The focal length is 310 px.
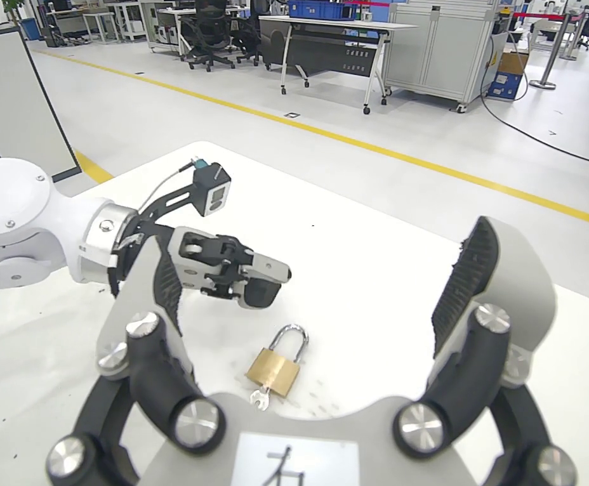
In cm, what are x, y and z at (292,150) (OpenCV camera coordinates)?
(2.1, -74.1, 236.8)

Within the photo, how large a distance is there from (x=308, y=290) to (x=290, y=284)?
0.03 metres

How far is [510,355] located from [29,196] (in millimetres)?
320

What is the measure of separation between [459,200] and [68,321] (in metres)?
1.95

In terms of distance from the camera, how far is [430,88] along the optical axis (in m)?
2.98

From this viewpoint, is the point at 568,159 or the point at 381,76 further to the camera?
the point at 381,76

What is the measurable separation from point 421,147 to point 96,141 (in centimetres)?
279.7

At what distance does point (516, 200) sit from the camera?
5.770 feet

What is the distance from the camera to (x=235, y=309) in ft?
1.25

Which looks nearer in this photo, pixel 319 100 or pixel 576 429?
pixel 576 429

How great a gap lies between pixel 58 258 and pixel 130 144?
8.874 feet

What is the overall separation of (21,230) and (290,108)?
124.98 inches

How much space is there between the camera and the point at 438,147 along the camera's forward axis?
2.31 m

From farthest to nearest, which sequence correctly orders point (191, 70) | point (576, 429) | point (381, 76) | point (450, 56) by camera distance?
point (191, 70) > point (381, 76) > point (450, 56) > point (576, 429)

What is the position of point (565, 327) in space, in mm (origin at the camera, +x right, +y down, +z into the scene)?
(319, 99, 339)

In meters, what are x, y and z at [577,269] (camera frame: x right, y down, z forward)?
(1.342, 0.128, 1.348)

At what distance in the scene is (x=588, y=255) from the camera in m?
1.40

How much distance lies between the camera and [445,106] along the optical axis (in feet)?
9.75

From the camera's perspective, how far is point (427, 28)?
8.743 feet

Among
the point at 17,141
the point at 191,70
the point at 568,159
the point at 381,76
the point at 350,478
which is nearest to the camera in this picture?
the point at 350,478

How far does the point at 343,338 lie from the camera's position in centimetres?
34.7

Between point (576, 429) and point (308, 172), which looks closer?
point (576, 429)

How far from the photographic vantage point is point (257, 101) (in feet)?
10.74
